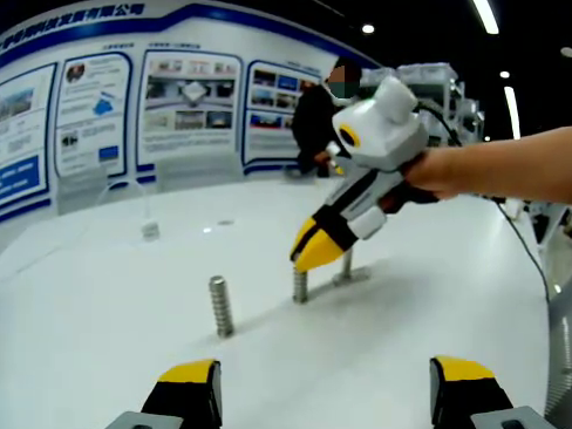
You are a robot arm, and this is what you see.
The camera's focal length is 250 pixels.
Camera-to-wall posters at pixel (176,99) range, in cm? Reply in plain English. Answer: Relative to the camera, the wall posters at pixel (176,99) sit at a depth of 183.8 centimetres.
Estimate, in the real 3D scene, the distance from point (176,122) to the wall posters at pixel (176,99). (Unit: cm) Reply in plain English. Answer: Going straight from point (176,122) to the wall posters at pixel (176,99) covers 21.1 centimetres.
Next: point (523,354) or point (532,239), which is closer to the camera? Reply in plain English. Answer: Between point (523,354) and point (532,239), the lens is nearest to point (523,354).
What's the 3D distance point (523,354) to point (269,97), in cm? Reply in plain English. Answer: The Euclidean distance from point (523,354) to point (269,97) measures 264.5 centimetres.
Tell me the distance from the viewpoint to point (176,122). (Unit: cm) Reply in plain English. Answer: From the viewpoint of this photo, point (176,122) is 190.1 centimetres away.
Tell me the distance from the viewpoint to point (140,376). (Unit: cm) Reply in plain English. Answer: Point (140,376) is at a depth of 14.4 centimetres.
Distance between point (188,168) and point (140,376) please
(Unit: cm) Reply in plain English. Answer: A string stretched from point (188,168) to point (140,376) would measure 104.1 centimetres.
